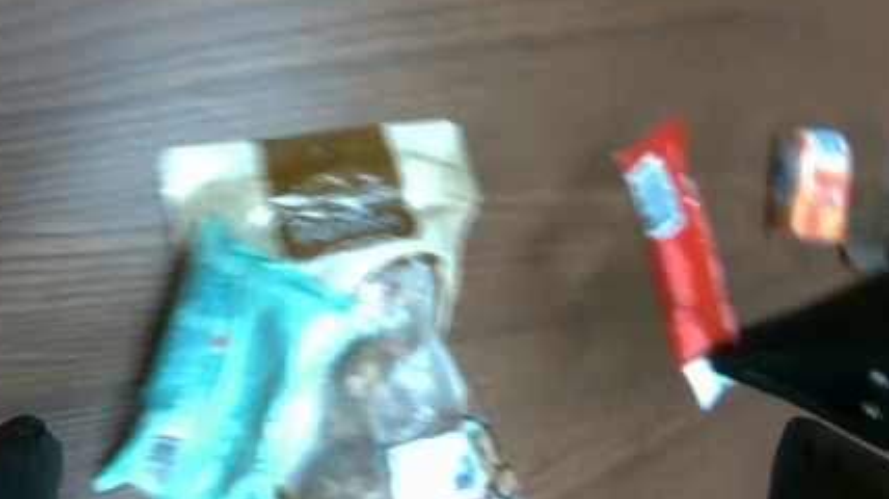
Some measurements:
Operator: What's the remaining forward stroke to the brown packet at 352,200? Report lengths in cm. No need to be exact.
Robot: 23 centimetres
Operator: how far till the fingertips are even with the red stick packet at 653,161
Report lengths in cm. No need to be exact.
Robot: 19 centimetres
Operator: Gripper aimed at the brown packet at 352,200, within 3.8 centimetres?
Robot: no
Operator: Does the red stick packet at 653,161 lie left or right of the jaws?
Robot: right
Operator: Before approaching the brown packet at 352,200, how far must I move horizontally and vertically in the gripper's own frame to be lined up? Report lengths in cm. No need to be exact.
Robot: 2 centimetres left and 7 centimetres down
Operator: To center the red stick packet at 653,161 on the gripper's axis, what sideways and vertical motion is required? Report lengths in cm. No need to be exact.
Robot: 10 centimetres right and 3 centimetres down
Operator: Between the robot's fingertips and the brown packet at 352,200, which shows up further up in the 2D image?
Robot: the brown packet at 352,200
